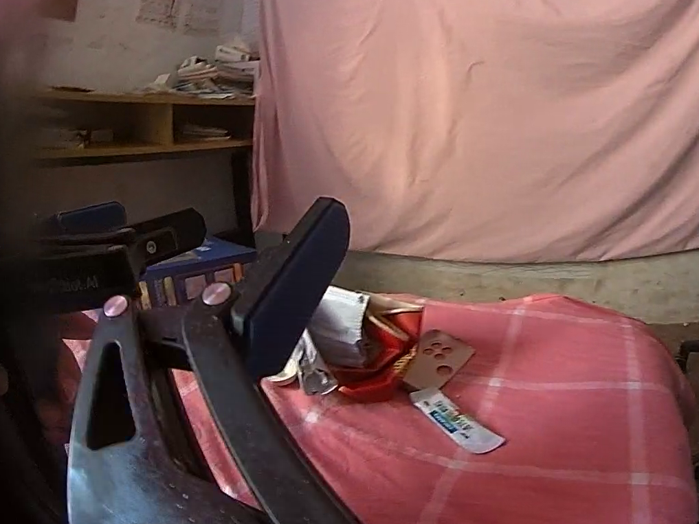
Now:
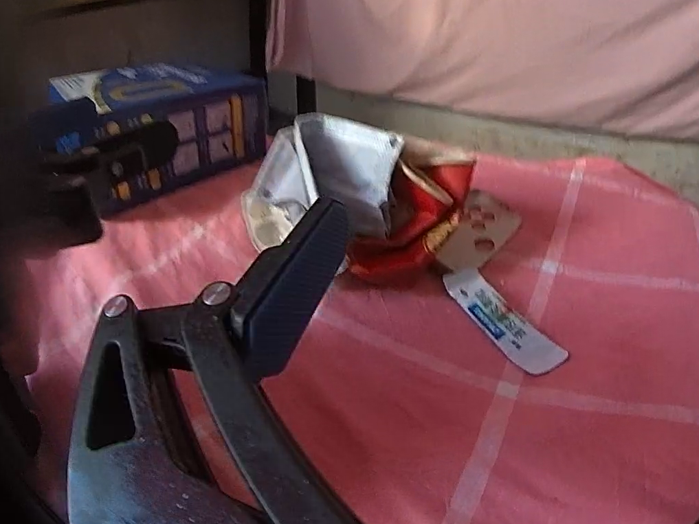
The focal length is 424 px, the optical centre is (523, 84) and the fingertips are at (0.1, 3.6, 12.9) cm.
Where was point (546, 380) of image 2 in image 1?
[487, 457]
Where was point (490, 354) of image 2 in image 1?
[445, 442]
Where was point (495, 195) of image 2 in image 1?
[451, 333]
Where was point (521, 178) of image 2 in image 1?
[473, 318]
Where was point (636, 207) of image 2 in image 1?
[570, 330]
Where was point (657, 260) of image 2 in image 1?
[586, 369]
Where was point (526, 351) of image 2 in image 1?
[472, 440]
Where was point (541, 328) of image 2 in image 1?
[485, 424]
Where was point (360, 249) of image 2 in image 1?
[345, 375]
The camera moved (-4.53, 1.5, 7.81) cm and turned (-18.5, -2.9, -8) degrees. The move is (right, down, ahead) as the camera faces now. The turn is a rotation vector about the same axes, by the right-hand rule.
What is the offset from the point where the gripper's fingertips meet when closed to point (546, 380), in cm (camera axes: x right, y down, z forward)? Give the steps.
In image 1: (487, 457)
Lens distortion: too large to triangulate
Depth ≈ 15.1 cm
Right of the camera ≈ 1.0 cm
Down from the camera ≈ 12.9 cm
Offset = (right, down, depth) - fingertips = (1.0, 12.9, 15.1) - (0.1, 3.6, 12.9) = (0.9, 9.3, 2.2) cm
If I closed now, would that point be between the fingertips? no
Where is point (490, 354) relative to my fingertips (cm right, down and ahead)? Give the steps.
In image 1: (445, 442)
Lens distortion: too large to triangulate
Depth ≈ 16.3 cm
Right of the camera ≈ -1.5 cm
Down from the camera ≈ 12.2 cm
Offset = (right, down, depth) - fingertips = (-1.5, 12.2, 16.3) - (0.1, 3.6, 12.9) = (-1.6, 8.6, 3.4) cm
If I closed now, would that point be between the fingertips? no
